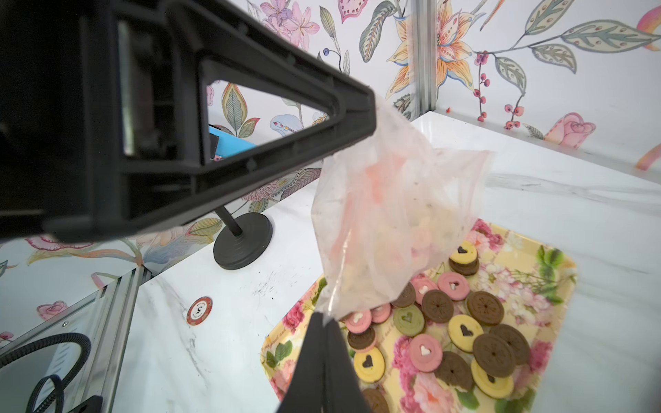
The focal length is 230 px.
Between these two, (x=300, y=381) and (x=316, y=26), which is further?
(x=316, y=26)

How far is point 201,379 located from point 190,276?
0.555 ft

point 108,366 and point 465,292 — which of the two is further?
point 108,366

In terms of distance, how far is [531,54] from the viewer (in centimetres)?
36.6

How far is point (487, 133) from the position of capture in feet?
1.406

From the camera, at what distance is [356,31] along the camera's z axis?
1.468 ft

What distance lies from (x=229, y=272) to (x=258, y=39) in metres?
0.383

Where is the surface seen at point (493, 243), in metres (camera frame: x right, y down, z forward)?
(0.210, 0.052, 0.283)

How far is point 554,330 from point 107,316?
610 millimetres

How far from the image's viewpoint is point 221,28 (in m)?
0.061

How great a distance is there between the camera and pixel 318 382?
0.063 metres

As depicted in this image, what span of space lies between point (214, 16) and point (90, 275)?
59.0 centimetres

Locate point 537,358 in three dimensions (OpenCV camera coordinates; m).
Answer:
(0.184, 0.128, 0.198)

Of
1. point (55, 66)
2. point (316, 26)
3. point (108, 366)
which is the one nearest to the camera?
point (55, 66)

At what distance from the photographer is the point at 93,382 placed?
31.6cm

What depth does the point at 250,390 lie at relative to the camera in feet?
0.841

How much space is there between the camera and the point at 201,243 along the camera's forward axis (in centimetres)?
50.4
